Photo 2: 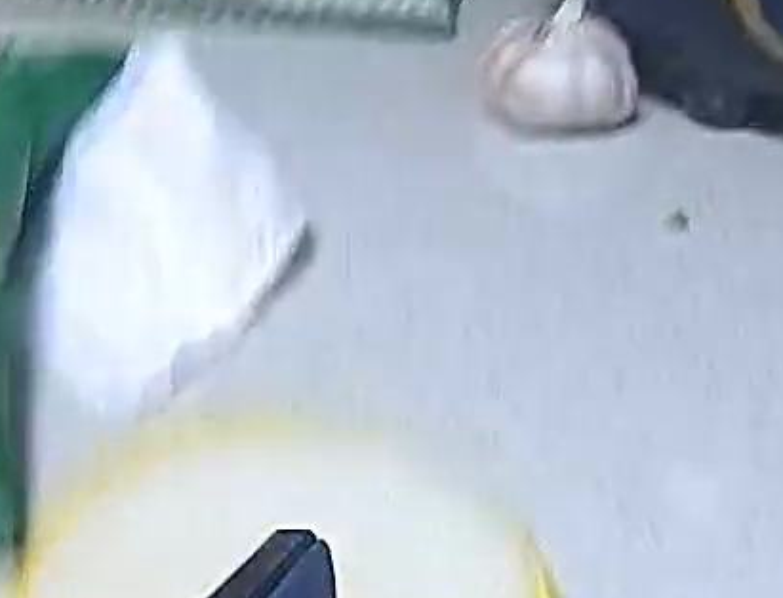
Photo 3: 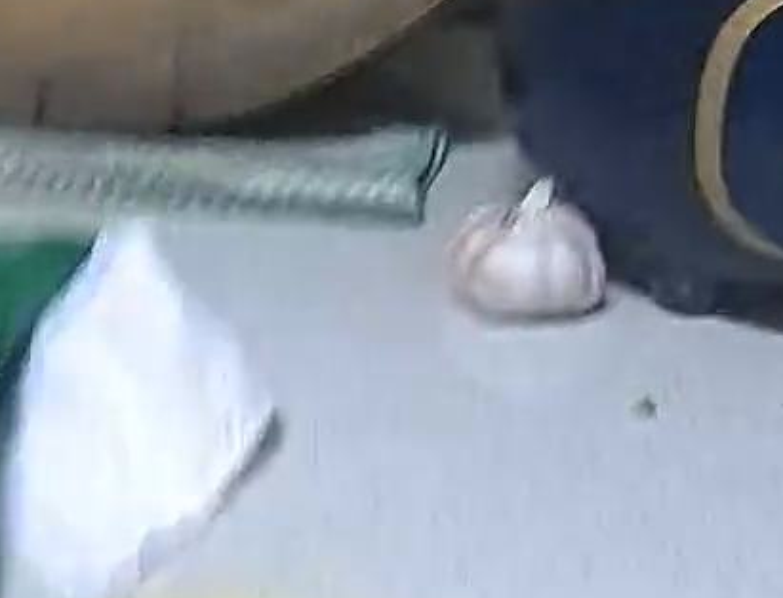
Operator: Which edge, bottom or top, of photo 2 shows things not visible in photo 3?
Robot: Bottom
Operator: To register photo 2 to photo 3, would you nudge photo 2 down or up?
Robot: Down
